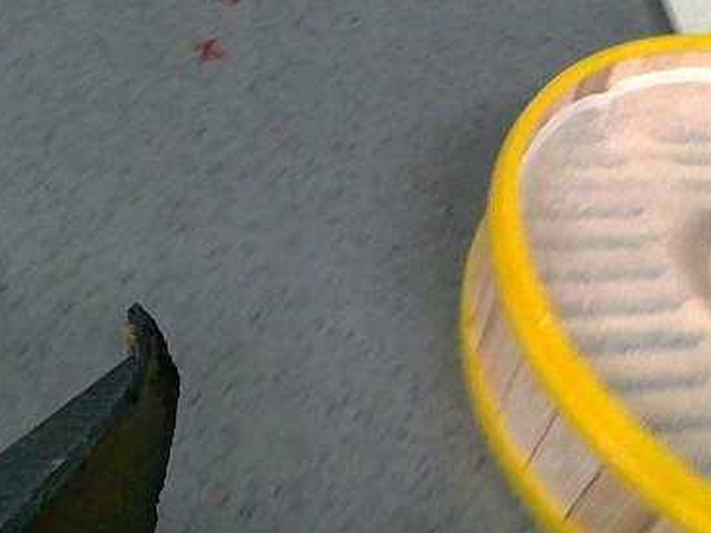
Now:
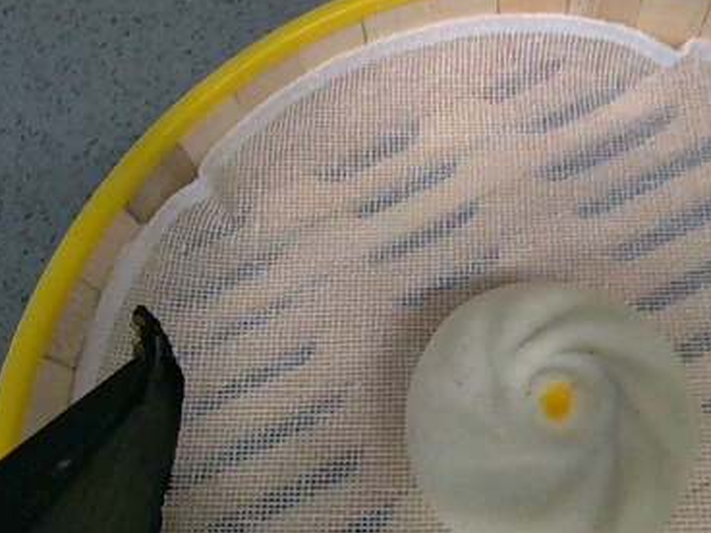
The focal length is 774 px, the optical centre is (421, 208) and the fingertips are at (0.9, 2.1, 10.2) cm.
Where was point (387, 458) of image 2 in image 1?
[683, 277]
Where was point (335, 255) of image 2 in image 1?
[660, 175]
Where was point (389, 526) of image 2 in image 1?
[681, 310]
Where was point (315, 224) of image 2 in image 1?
[648, 157]
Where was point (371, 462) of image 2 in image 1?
[673, 276]
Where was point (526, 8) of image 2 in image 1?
out of view
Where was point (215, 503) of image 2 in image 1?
[572, 262]
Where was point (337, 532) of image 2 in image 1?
[648, 302]
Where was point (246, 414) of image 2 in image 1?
[597, 227]
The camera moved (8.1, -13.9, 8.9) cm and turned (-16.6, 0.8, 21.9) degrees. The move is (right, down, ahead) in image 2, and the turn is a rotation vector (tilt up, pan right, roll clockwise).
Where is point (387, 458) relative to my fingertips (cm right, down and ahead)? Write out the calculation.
In image 1: (683, 277)
Lens distortion: small
With the camera's turn undone = (683, 277) rotated by (16.6, -0.8, -21.9) degrees = (644, -49)
Disparity in y = -49 - 458 = -507 px
Pixels from centre = -49 - 208 = -257 px
Depth = (focal length * move down - pixels from centre * move ahead) / disparity = (774 * (-13.9) - (-257) * 8.9) / (-507) = (-10758.6 - (-2287.3)) / (-507) = -8471.3 / (-507) = 16.7 cm
Right of the camera = (x - centre x) * depth / focal length = (387 - 421) * 16.7 / 774 = -0.7 cm
Down from the camera = (y - centre y) * depth / focal length = (458 - 208) * 16.7 / 774 = 5.4 cm
Offset = (right, down, depth) - fingertips = (-0.7, 5.4, 16.7) - (0.9, 2.1, 10.2) = (-1.6, 3.3, 6.5) cm
If I closed now, would that point be between the fingertips? no
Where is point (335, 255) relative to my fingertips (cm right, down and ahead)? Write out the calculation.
In image 1: (660, 175)
Lens distortion: small
With the camera's turn undone = (660, 175) rotated by (16.6, -0.8, -21.9) degrees = (589, -147)
Disparity in y = -147 - 255 = -402 px
Pixels from centre = -147 - 208 = -355 px
Depth = (focal length * move down - pixels from centre * move ahead) / disparity = (774 * (-13.9) - (-355) * 8.9) / (-402) = (-10758.6 - (-3159.5)) / (-402) = -7599.1 / (-402) = 18.9 cm
Right of the camera = (x - centre x) * depth / focal length = (335 - 421) * 18.9 / 774 = -2.1 cm
Down from the camera = (y - centre y) * depth / focal length = (255 - 208) * 18.9 / 774 = 1.1 cm
Offset = (right, down, depth) - fingertips = (-2.1, 1.1, 18.9) - (0.9, 2.1, 10.2) = (-3.0, -1.0, 8.7) cm
If I closed now, would that point be between the fingertips? no
